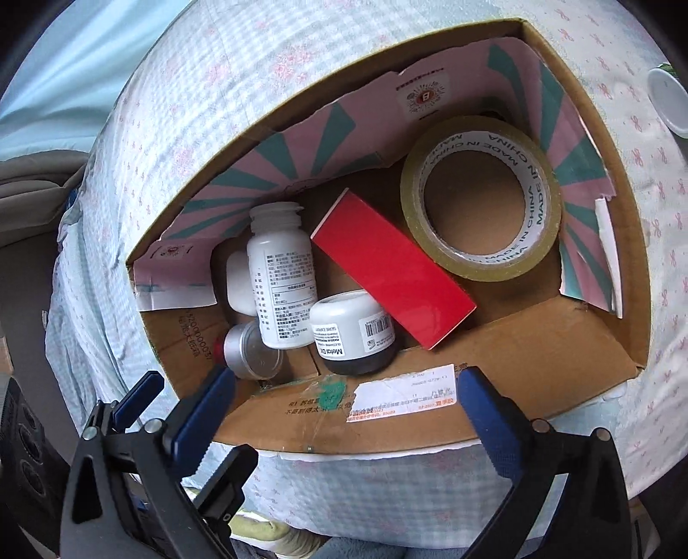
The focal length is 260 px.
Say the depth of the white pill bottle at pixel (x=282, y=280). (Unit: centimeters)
17.0
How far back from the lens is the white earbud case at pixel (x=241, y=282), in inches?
8.3
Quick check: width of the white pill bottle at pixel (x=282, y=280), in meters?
0.046
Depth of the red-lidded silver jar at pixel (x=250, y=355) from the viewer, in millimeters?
193
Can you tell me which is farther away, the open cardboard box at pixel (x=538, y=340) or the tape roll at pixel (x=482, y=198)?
tape roll
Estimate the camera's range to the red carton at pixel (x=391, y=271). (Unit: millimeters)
145
